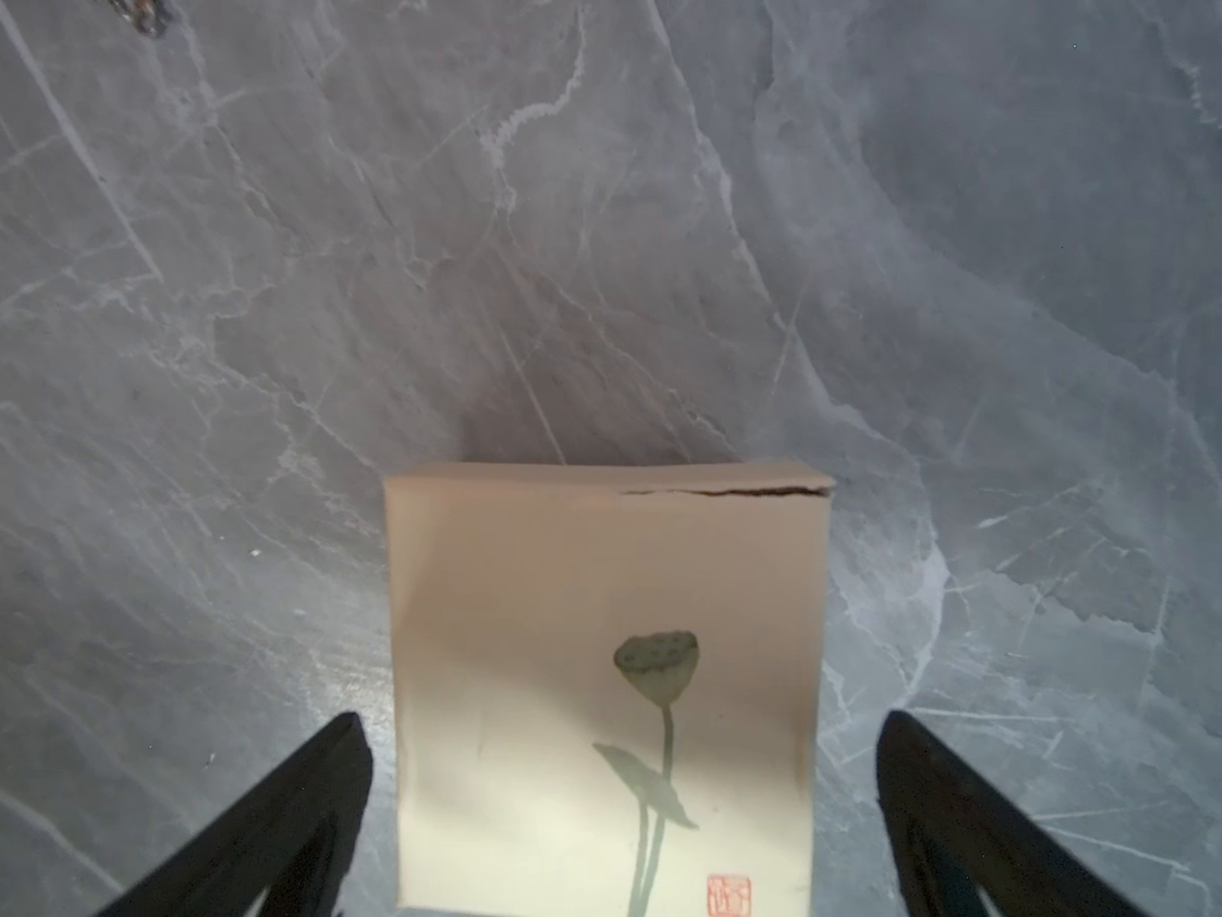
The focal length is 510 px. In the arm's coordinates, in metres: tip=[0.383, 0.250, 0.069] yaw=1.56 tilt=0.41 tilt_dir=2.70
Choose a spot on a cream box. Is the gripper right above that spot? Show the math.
Cream box: at (602, 570)
Spot straight below the gripper: (617, 714)
Gap right in the image ≈ -0.002 m
Gap up in the image ≈ 0.027 m
Image right, in the arm's axes = (cos(yaw), sin(yaw)) = (cos(1.56), sin(1.56)) = (0.011, 1.000)
Image up, in the arm's axes = (-sin(yaw), cos(yaw)) = (-1.000, 0.011)
Move = gap right × image right + gap up × image up = -0.002 × (0.011, 1.000) + 0.027 × (-1.000, 0.011) = (-0.027, -0.002) m
New position = tip + move = (0.383, 0.250) + (-0.027, -0.002) = (0.356, 0.248) m
Length of the move = √((-0.027)² + (-0.002)²) = 0.027 m
Lined up (within 0.02 m)? 0.027 ≥ 0.02, so no
